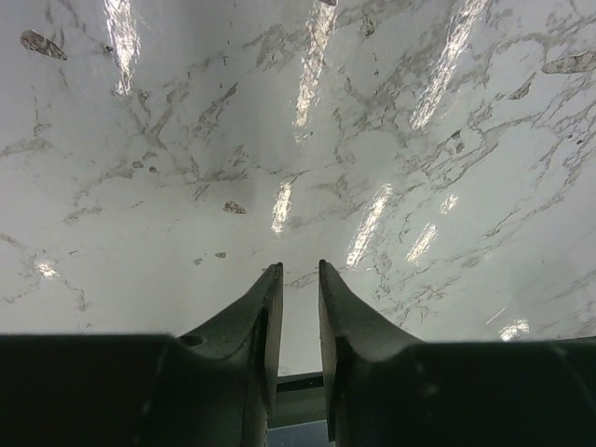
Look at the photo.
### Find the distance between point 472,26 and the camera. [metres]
Point 472,26 sits about 0.121 metres away.

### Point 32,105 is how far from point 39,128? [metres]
My estimate is 0.008 metres.

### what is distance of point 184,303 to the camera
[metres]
0.211 metres.

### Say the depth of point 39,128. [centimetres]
Roughly 11.8 centimetres from the viewpoint.

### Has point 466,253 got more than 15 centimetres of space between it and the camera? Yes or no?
yes

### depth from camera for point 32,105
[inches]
4.4 inches.

